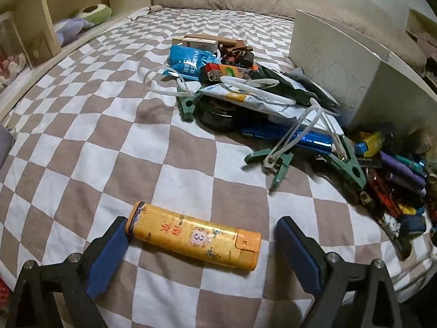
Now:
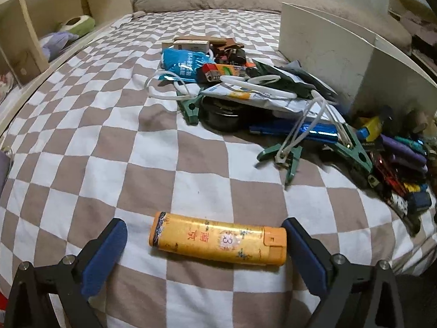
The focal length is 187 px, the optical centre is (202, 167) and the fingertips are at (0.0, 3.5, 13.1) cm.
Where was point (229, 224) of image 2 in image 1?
[204, 221]
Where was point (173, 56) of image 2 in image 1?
[179, 53]
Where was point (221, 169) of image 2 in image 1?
[207, 167]
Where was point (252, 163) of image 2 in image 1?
[239, 164]
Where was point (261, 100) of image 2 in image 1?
[255, 103]
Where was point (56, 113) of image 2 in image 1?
[62, 98]
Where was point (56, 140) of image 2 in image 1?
[58, 123]
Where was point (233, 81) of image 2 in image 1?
[232, 83]
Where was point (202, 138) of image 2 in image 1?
[193, 135]
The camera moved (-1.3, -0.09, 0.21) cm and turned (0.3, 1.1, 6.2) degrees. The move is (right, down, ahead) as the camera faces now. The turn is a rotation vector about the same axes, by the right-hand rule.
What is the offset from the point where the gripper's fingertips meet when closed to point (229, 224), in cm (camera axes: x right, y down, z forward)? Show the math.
Match in image 1: (204, 221)
Lens distortion: small
Without the rotation = (204, 221) rotated by (-0.3, -1.1, -6.2) degrees = (206, 222)
Shift in x = 206 - 229 = -23 px
Pixels from centre = 206 - 202 = 4 px
Depth = (focal length · move right - pixels from centre · move ahead) / shift = (187 · (-1.3) - 4 · 0.21) / (-23) = (-243.1 - 0.84) / (-23) = -243.94 / (-23) = 10.6 cm
Right of the camera ≈ 1.6 cm
Down from the camera ≈ 3.4 cm
Offset = (right, down, depth) - fingertips = (1.6, 3.4, 10.6) - (0.0, 3.5, 13.1) = (1.6, -0.1, -2.5) cm
Would closing now pinch that exact spot? yes
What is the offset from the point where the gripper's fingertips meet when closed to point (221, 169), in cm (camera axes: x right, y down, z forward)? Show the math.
Match in image 1: (207, 167)
Lens distortion: small
Without the rotation = (207, 167) rotated by (-0.3, -1.1, -6.2) degrees = (203, 168)
Shift in x = 203 - 221 = -18 px
Pixels from centre = 203 - 202 = 1 px
Depth = (focal length · move right - pixels from centre · move ahead) / shift = (187 · (-1.3) - 1 · 0.21) / (-18) = (-243.1 - 0.21) / (-18) = -243.31 / (-18) = 13.5 cm
Right of the camera = (x - centre x) · depth / focal length = (221 - 202) · 13.5 / 187 = 1.4 cm
Down from the camera = (y - centre y) · depth / focal length = (169 - 167) · 13.5 / 187 = 0.1 cm
Offset = (right, down, depth) - fingertips = (1.4, 0.1, 13.5) - (0.0, 3.5, 13.1) = (1.4, -3.4, 0.4) cm
Would closing now pinch that exact spot? no
